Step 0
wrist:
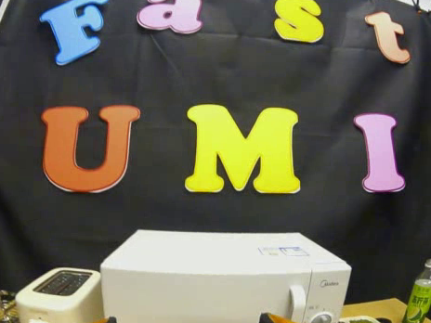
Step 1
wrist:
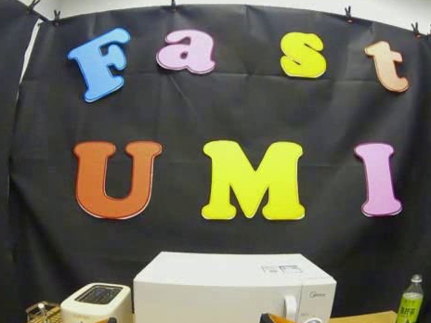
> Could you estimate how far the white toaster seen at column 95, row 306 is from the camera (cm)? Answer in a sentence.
I'd say 49.4 cm.
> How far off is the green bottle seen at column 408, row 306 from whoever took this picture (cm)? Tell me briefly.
Close to 53.8 cm.
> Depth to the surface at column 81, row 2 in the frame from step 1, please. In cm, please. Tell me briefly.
Close to 112.3 cm.
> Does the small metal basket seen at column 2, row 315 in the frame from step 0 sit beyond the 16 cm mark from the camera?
yes
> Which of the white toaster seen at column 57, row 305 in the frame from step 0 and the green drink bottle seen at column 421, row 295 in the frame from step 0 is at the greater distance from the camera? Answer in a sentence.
That would be the green drink bottle.
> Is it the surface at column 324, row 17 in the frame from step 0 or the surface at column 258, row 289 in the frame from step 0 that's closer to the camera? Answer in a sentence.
Pretty sure it's the surface at column 258, row 289 in the frame from step 0.
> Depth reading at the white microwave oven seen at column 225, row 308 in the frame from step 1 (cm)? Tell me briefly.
Around 48.6 cm.
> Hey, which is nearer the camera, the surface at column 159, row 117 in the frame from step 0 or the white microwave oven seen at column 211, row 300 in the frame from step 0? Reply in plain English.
Should be the white microwave oven seen at column 211, row 300 in the frame from step 0.
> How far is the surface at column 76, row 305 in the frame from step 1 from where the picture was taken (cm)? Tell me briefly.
Approximately 48.8 cm.
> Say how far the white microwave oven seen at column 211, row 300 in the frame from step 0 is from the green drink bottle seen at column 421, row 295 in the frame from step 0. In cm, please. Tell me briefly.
Somewhere around 49.0 cm.
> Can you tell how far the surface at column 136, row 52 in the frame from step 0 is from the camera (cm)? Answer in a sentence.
That's 85.5 cm.
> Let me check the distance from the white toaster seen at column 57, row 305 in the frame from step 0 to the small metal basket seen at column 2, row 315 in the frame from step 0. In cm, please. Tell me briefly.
Just about 17.2 cm.
